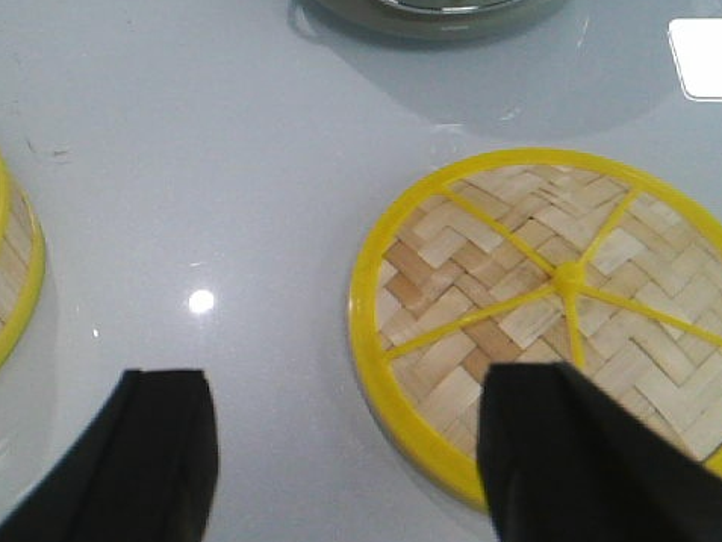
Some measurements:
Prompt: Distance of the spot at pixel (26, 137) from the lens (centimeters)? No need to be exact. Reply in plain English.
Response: The z-distance from the camera to the spot at pixel (26, 137) is 50cm.

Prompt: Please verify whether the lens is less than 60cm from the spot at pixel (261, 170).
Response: Yes.

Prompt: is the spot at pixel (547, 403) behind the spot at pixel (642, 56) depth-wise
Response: No.

